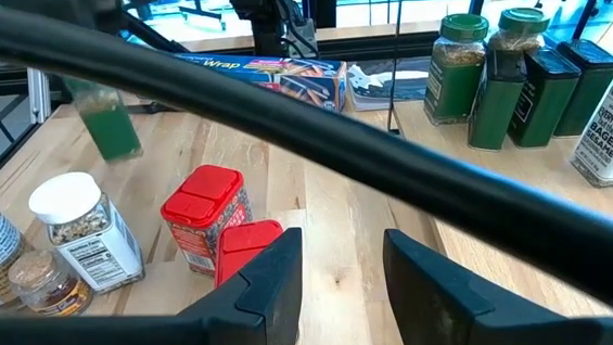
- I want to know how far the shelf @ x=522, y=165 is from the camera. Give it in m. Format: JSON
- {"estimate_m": 0.341}
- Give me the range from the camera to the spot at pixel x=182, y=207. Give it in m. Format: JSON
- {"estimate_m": 0.277}
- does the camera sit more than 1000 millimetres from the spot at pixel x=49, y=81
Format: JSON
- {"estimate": false}
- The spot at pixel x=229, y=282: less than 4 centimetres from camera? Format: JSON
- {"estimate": false}
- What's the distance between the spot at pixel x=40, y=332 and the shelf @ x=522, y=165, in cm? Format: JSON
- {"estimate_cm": 38.9}
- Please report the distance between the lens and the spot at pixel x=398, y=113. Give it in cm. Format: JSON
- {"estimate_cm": 42.1}
